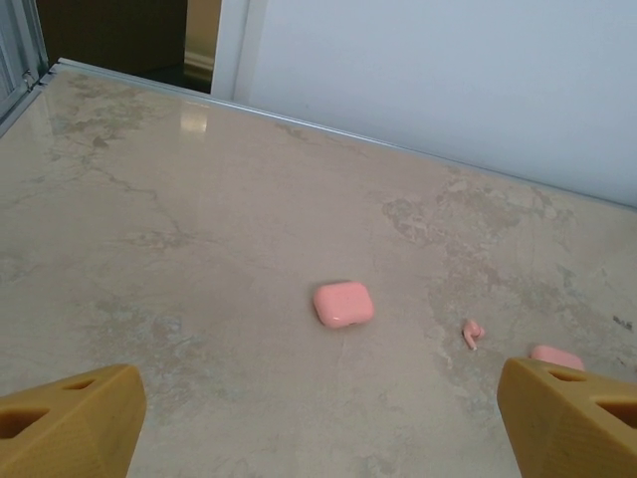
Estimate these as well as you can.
- Estimate how far from the lens the spot at (500,142) is.
a. 314.0cm b. 152.9cm c. 645.1cm d. 74.4cm
- d. 74.4cm
- Estimate the camera's range to the spot at (22,35).
a. 49.7cm b. 26.6cm
- a. 49.7cm
- Checking: how far is the spot at (395,186) from my camera right now?
a. 56.7cm b. 91.7cm
- a. 56.7cm
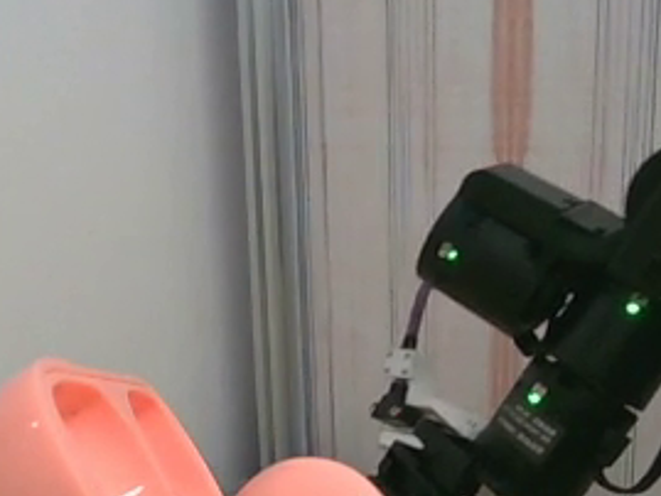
- Estimate how far from the lens the spot at (215,119) is.
a. 178.7cm b. 99.8cm
- b. 99.8cm
- Estimate the camera's range to the spot at (151,96).
a. 92.3cm b. 63.4cm
- a. 92.3cm
- Checking: how far is the spot at (60,155) from my camera right now?
a. 84.1cm b. 48.6cm
- a. 84.1cm
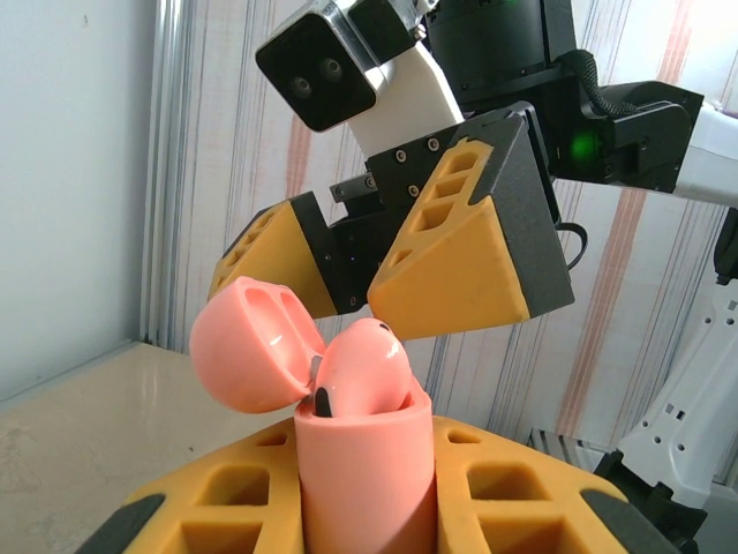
- Estimate how far from the lens the spot at (471,423) is.
a. 39.1cm b. 77.2cm c. 301.3cm d. 152.6cm
- b. 77.2cm
- Estimate the camera's range to the spot at (465,112).
a. 22.7cm b. 5.9cm c. 14.5cm d. 9.2cm
- a. 22.7cm
- Checking: how far is the spot at (27,484) from my camera right now?
a. 25.1cm b. 47.2cm c. 88.9cm d. 167.5cm
- b. 47.2cm
